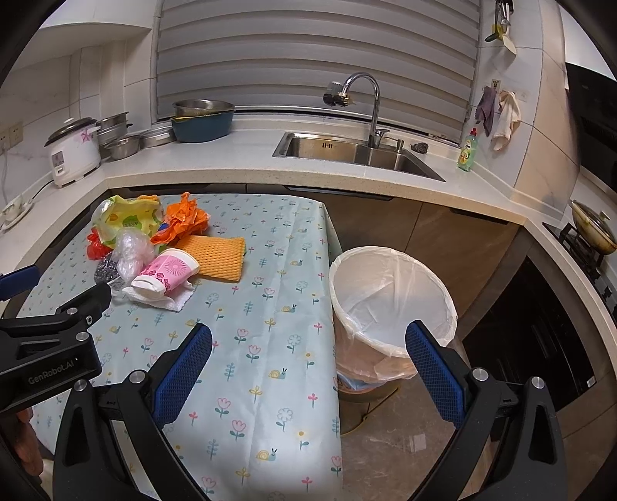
the lined bin located at <390, 293> z-depth (metres): 0.531
depth to the spot at pixel <251, 409> (metres): 0.216
the spot at pixel <466, 162> depth value (metres): 0.899
the spot at pixel <358, 442> distance from lens (metres): 0.734
